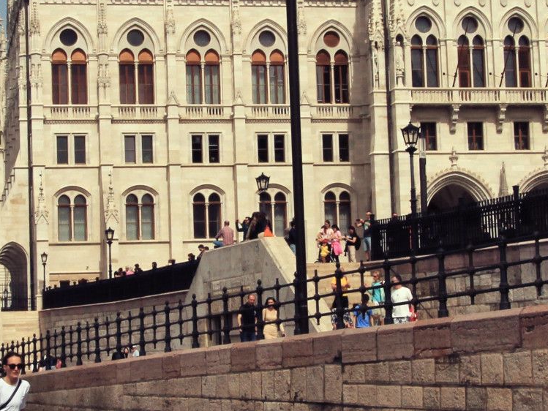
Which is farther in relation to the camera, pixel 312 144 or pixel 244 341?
pixel 312 144

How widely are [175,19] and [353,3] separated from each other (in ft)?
29.1

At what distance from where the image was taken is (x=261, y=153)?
71080 millimetres

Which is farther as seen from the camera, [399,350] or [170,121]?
[170,121]

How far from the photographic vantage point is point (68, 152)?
69185mm

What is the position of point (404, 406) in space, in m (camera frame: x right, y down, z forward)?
(1.55, 2.38, 17.80)

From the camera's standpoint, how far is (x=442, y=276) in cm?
1827

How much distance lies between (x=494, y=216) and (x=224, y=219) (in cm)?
3700

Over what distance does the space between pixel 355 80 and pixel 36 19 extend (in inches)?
611

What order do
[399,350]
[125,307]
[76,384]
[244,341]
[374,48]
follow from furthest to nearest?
[374,48] > [125,307] > [76,384] > [244,341] > [399,350]

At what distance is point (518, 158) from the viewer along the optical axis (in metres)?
69.3

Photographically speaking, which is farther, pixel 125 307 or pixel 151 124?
pixel 151 124

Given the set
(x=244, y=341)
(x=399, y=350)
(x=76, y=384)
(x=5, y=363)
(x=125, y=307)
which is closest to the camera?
(x=5, y=363)

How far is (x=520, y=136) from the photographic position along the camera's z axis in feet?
229

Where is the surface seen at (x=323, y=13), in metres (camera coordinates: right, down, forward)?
(2.37, -9.29, 72.04)

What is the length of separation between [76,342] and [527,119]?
41.7m

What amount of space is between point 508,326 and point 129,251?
5343cm

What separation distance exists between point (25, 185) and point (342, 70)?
53.2 ft

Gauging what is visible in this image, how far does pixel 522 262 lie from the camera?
646 inches

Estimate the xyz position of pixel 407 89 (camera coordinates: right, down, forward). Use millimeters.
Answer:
(6097, -5286, 68034)

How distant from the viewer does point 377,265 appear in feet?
66.3

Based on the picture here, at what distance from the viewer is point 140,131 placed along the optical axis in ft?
230

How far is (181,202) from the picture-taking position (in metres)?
69.5
